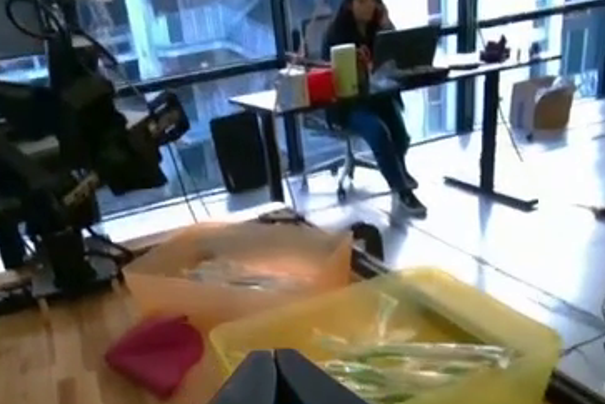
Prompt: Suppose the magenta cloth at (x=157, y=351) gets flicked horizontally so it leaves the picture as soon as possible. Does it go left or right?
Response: Left

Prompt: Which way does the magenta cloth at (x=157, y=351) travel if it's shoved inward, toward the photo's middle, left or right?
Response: Right

